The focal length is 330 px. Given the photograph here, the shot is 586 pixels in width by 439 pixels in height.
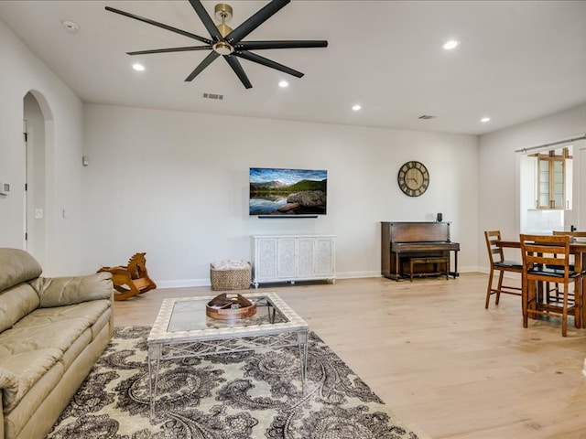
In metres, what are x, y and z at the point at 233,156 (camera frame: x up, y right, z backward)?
(1.07, -1.03, -5.62)

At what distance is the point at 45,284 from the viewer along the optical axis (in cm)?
272

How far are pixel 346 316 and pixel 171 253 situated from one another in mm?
3078

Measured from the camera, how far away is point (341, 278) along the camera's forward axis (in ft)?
20.1

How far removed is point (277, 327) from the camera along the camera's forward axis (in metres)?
2.11

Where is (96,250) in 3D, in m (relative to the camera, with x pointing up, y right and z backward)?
(-0.47, -3.04, -5.09)

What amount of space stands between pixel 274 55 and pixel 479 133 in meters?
5.14

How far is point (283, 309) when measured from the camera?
8.09 feet

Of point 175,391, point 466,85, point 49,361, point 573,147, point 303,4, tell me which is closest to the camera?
point 49,361

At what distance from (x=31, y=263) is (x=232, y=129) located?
144 inches

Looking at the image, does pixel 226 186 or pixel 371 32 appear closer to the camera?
pixel 371 32

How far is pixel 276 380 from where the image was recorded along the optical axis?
2311 mm

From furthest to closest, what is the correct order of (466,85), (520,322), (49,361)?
(466,85) > (520,322) > (49,361)

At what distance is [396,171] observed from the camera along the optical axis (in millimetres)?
6465

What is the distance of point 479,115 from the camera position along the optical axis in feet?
18.2

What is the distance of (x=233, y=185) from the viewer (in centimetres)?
562

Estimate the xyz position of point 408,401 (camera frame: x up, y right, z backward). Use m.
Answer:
(-1.15, 0.73, -2.08)

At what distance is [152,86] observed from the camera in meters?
4.32

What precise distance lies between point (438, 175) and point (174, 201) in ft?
16.8

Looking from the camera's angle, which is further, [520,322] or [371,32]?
[520,322]

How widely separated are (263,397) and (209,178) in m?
4.07

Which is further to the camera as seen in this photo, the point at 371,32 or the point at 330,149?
the point at 330,149

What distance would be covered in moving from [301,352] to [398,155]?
5183mm
